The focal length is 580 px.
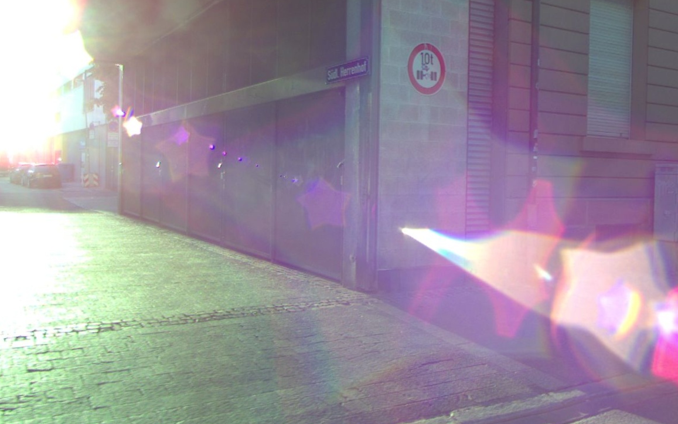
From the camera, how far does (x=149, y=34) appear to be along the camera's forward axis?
1295 centimetres

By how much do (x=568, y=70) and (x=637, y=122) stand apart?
1752mm

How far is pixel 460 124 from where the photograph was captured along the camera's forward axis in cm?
708

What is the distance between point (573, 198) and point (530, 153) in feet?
3.35

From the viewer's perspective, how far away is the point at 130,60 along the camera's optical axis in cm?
1532

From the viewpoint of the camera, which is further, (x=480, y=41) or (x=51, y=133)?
(x=51, y=133)

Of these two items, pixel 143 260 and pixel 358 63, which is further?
pixel 143 260

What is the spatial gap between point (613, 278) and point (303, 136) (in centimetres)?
450

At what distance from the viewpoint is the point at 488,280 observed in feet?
24.9

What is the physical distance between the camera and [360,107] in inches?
253

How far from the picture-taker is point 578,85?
824cm

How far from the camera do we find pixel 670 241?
9.00 metres

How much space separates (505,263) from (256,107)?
13.5ft

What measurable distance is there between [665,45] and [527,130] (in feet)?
11.7

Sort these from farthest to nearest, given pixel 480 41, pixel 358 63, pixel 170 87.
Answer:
pixel 170 87
pixel 480 41
pixel 358 63

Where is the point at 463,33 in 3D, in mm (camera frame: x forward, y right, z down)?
(7290, 1537, -2147)

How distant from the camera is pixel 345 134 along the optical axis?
664 cm

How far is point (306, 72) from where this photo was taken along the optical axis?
6724 mm

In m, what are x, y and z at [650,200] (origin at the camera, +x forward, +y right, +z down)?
(9.13, 4.55, -0.19)

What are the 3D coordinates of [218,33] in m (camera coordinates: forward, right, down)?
(9.97, -2.15, -3.07)

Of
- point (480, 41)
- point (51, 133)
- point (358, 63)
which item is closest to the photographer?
point (358, 63)

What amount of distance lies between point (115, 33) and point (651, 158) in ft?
35.9
